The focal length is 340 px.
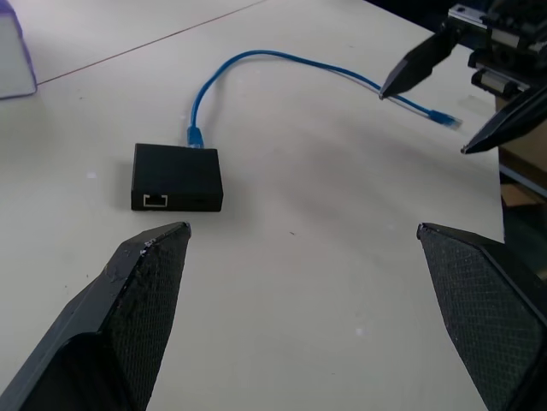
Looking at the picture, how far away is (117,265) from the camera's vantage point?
2.72 inches

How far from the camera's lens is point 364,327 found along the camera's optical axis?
187mm

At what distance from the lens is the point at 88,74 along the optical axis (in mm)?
289

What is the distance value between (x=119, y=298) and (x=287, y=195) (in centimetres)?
19.3

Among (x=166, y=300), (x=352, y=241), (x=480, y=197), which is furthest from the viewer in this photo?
(x=480, y=197)

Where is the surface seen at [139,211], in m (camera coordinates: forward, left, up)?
(0.207, 0.083, -0.002)

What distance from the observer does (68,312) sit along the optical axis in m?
0.061

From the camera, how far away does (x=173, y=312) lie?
0.086 meters

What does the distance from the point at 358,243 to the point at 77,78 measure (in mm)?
267

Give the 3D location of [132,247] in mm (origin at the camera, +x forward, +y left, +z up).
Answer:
(75, 32, -9)

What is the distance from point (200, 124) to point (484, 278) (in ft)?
0.810

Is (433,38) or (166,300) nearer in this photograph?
(166,300)

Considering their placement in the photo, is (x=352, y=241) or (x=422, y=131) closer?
(x=352, y=241)

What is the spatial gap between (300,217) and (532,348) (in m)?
0.183

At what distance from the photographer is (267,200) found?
9.47 inches

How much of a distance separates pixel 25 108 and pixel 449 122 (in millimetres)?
412

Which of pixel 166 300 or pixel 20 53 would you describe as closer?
pixel 166 300

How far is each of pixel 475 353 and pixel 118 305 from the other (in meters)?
0.075

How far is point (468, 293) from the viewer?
0.076m

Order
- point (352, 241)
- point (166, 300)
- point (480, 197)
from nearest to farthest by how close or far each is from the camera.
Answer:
point (166, 300), point (352, 241), point (480, 197)

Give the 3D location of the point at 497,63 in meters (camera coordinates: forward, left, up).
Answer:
(0.230, -0.154, 0.099)

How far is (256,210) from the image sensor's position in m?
0.232

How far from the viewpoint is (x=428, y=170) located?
31.7 cm
